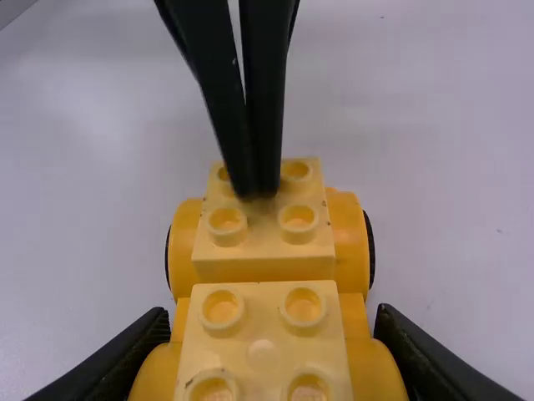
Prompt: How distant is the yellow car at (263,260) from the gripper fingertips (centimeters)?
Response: 3.4

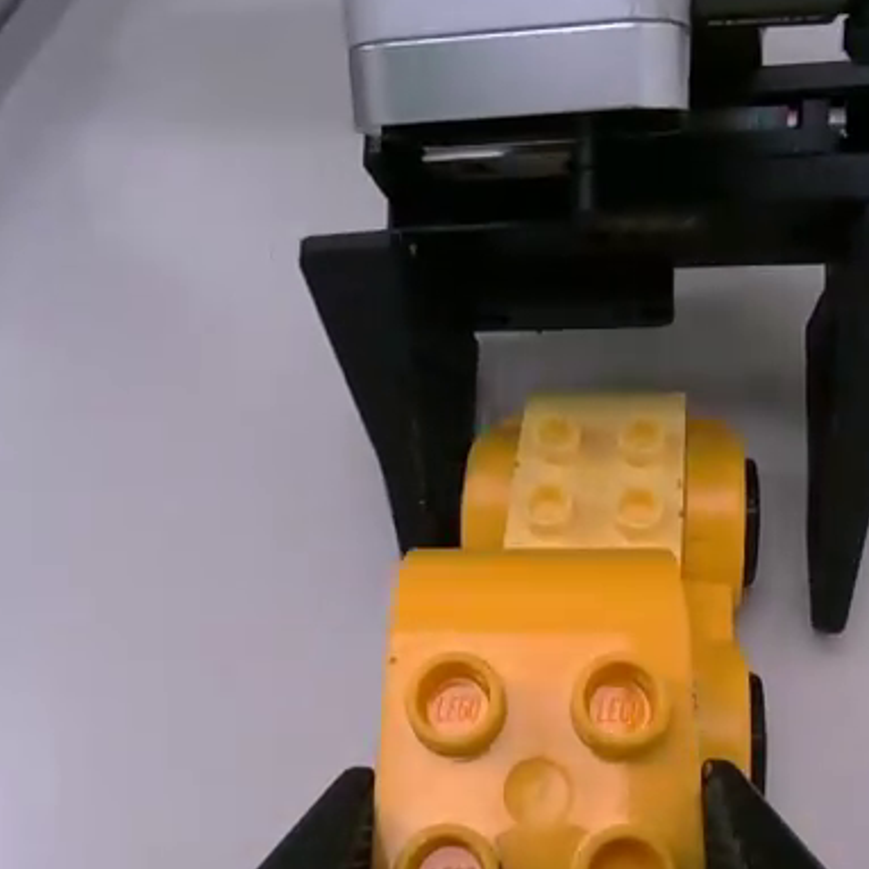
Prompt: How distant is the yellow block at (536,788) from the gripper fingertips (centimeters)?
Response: 1.2

